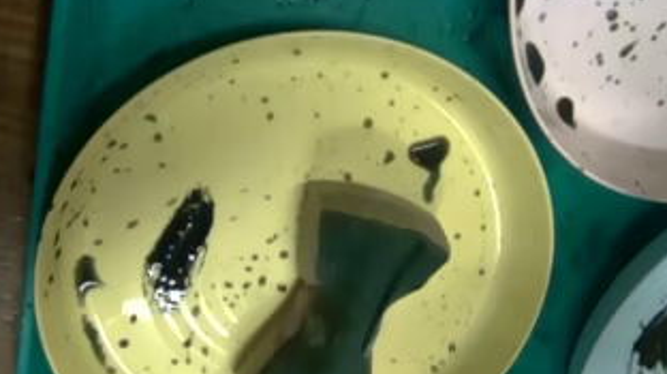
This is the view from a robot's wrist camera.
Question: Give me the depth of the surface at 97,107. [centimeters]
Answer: 22.2 centimeters

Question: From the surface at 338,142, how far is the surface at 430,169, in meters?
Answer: 0.037 meters

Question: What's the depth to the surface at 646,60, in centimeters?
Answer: 25.8 centimeters

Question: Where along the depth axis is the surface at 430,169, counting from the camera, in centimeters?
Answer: 25.8 centimeters

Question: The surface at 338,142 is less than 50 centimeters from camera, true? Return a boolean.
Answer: true

